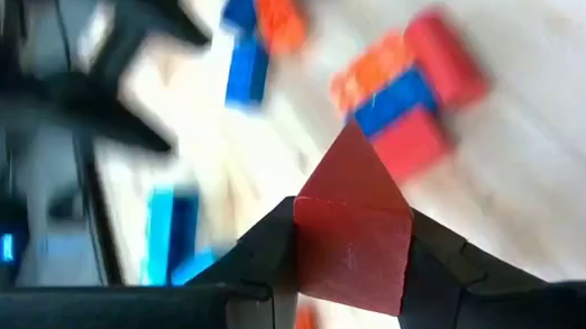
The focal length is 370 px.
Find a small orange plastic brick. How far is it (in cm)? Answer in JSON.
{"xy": [282, 23], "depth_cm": 32.7}
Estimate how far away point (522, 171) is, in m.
0.21
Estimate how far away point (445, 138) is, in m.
0.22
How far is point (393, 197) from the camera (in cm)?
8.5
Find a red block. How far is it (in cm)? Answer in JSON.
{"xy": [351, 211], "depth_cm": 8.0}
